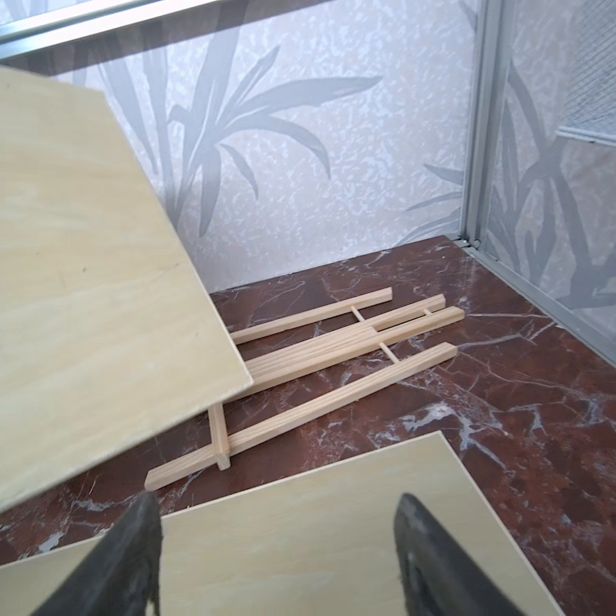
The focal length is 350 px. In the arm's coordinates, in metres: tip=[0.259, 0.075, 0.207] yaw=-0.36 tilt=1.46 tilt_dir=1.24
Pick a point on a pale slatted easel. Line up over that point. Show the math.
Pale slatted easel: at (420, 317)
Going straight down, the gripper lands: below the picture
Error right in the picture ≈ 0.143 m
Error up in the picture ≈ 0.324 m
Picture right, in the arm's axes = (cos(yaw), sin(yaw)) = (cos(-0.36), sin(-0.36)) = (0.936, -0.352)
Picture up, in the arm's axes = (-sin(yaw), cos(yaw)) = (0.352, 0.936)
Move = error right × picture right + error up × picture up = 0.143 × (0.936, -0.352) + 0.324 × (0.352, 0.936) = (0.248, 0.253) m
Target = tip + move = (0.259, 0.075) + (0.248, 0.253) = (0.507, 0.328) m
Distance to move = √(0.248² + 0.253²) = 0.354 m
Lined up to begin with (within 0.02 m)? 0.354 ≥ 0.02, so no
